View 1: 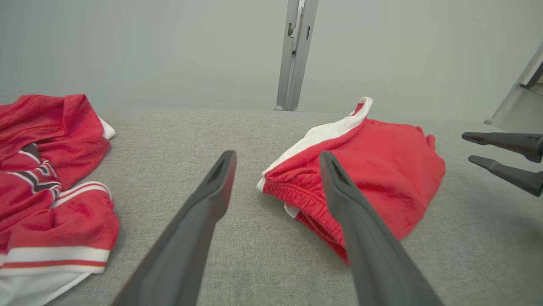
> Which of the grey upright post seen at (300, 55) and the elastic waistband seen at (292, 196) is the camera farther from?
the grey upright post
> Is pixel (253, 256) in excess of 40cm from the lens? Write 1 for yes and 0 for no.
0
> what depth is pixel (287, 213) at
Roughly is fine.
21cm
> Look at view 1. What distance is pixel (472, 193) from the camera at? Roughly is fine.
26cm
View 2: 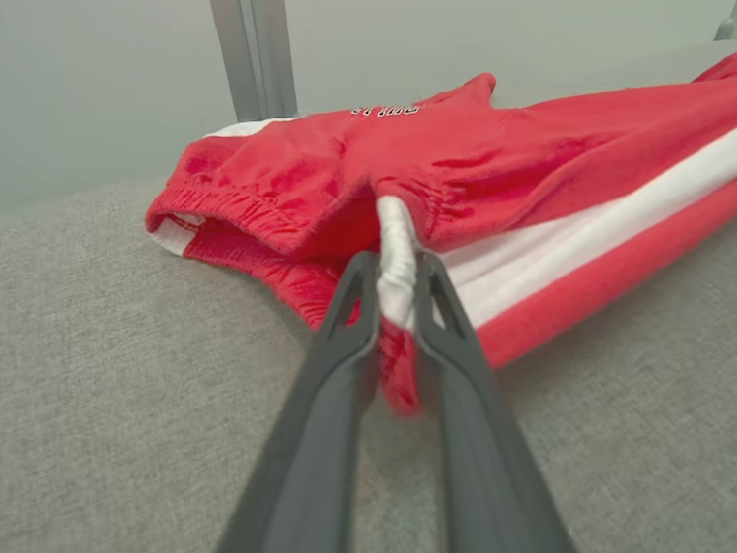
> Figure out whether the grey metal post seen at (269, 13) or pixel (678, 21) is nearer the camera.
the grey metal post seen at (269, 13)
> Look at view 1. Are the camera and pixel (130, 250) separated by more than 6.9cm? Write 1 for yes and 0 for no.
1
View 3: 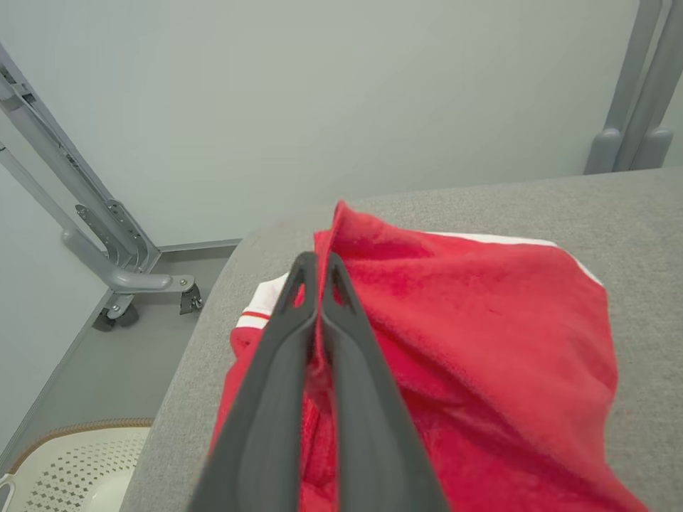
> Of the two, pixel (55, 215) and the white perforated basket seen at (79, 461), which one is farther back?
pixel (55, 215)
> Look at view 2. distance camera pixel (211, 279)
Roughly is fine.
21cm
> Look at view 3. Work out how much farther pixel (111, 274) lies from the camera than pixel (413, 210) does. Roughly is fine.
40cm
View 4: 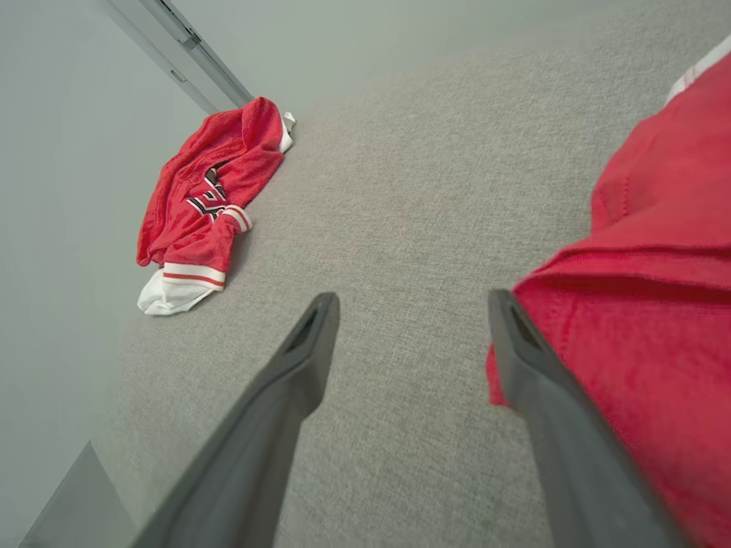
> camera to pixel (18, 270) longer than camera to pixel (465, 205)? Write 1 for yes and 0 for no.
1
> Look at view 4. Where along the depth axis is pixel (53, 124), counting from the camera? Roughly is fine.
83cm
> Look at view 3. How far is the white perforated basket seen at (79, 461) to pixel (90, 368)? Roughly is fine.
30cm
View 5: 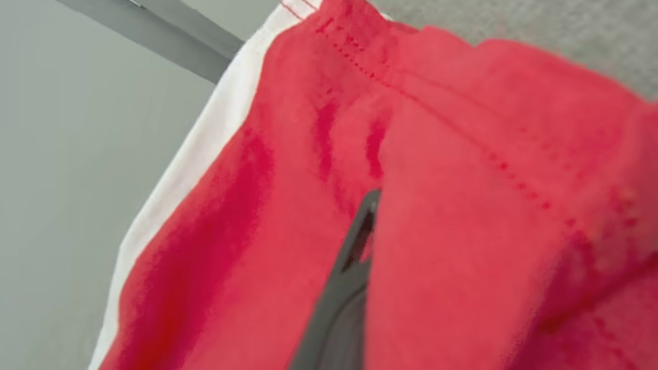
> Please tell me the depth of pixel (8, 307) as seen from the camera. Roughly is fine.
80cm
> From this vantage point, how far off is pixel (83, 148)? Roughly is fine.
64cm
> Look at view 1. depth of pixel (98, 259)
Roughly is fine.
15cm
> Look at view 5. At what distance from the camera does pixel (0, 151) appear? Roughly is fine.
61cm
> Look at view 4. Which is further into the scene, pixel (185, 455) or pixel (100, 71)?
pixel (100, 71)
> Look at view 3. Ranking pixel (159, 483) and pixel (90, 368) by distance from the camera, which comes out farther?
pixel (90, 368)
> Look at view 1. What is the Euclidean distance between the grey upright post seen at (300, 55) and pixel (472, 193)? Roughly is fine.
55cm
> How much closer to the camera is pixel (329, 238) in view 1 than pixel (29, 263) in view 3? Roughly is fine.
41cm
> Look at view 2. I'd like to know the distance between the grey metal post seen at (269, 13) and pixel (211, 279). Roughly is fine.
44cm
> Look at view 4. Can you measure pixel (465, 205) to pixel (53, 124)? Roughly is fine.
100cm
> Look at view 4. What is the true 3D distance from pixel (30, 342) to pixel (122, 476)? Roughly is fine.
81cm
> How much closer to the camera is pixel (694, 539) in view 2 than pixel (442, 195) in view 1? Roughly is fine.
11cm
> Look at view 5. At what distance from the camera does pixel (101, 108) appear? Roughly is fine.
61cm
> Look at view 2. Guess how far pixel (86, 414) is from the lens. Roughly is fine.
17cm
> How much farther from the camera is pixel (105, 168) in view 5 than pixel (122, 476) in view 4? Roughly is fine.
38cm
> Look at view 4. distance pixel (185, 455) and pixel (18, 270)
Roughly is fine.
87cm
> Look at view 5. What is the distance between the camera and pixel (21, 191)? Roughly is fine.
66cm
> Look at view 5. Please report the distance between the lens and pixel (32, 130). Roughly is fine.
60cm
